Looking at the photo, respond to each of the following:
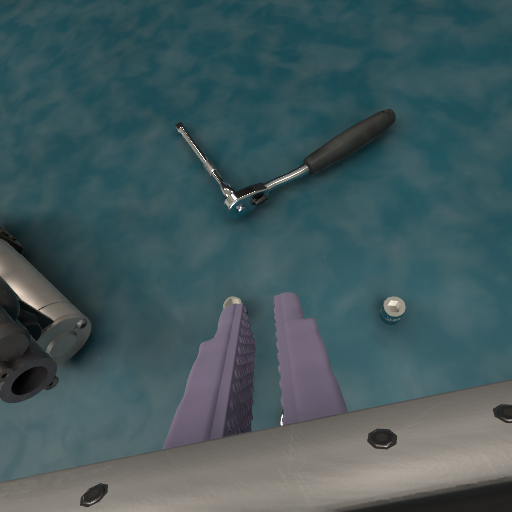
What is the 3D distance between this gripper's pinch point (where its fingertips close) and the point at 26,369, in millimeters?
181

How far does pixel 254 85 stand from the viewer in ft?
1.616

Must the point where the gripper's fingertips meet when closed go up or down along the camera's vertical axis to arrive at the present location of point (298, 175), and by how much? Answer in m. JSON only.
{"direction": "up", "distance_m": 0.118}

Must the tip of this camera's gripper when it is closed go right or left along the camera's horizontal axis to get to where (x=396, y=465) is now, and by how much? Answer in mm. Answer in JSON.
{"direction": "right", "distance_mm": 17}

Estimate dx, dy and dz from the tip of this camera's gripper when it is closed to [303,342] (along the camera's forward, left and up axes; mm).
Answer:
(-59, -12, 3)

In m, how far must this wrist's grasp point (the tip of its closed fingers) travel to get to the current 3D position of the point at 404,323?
0.201

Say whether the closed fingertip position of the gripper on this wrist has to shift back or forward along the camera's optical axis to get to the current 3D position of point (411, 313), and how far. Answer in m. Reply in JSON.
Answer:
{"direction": "forward", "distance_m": 0.154}

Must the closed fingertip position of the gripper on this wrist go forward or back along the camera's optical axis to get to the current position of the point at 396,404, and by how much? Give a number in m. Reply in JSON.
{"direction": "back", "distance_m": 0.114}

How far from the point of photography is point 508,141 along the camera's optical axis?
39.1 centimetres

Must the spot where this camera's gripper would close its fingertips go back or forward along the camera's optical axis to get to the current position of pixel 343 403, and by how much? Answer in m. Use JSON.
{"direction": "back", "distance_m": 0.093}

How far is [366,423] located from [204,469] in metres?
0.029

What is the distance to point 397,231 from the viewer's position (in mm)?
372

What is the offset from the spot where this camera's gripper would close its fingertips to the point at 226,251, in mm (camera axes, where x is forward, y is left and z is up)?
(215, 35, 37)

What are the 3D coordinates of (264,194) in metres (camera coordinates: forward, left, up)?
(0.398, -0.009, 0.065)

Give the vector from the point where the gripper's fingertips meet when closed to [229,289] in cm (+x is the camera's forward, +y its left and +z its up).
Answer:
(19.6, 3.1, -0.2)

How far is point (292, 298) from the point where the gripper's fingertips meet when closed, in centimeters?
2.3

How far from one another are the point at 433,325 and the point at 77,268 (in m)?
0.373

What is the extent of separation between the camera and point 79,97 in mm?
547

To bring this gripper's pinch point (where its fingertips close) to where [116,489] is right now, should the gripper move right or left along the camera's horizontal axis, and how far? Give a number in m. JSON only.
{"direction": "left", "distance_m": 0.028}

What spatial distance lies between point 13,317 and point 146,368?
12.6cm
